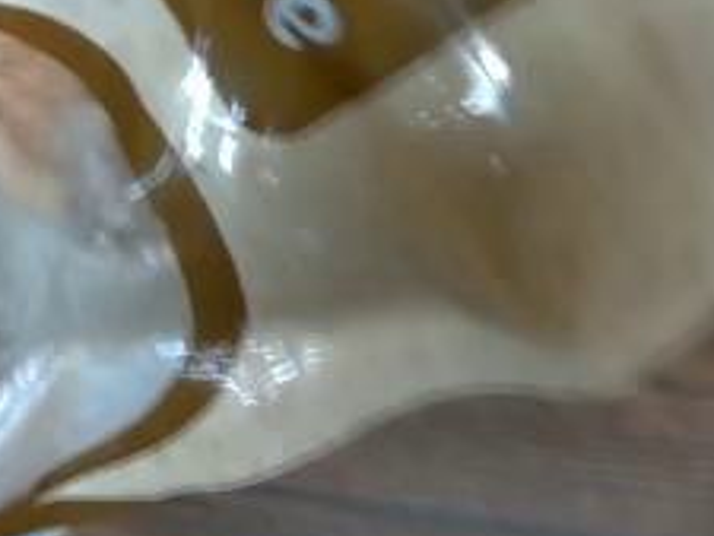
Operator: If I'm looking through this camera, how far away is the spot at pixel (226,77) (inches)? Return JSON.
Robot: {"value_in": 5.2}
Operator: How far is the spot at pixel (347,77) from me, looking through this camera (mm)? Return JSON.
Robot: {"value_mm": 130}
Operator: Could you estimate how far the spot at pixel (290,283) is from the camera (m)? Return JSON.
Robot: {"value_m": 0.137}
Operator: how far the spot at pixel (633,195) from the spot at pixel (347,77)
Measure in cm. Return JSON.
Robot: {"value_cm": 3.9}
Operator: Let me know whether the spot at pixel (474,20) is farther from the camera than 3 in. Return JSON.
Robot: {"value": true}
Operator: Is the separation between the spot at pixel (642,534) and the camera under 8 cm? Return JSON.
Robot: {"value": false}
